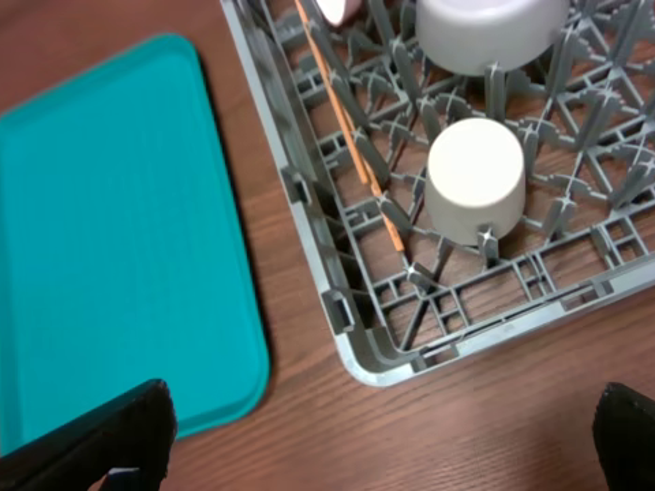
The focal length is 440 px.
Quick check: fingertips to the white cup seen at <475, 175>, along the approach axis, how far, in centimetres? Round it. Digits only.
18

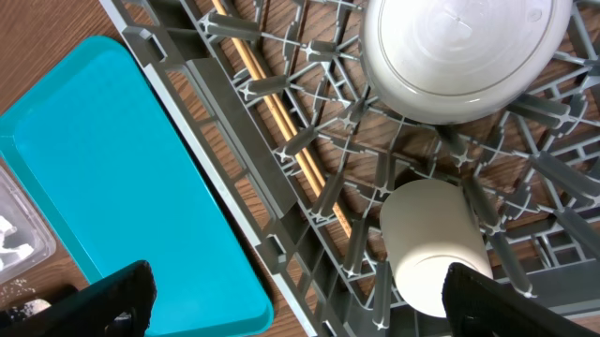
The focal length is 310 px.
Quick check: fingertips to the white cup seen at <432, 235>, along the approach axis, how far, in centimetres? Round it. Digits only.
8

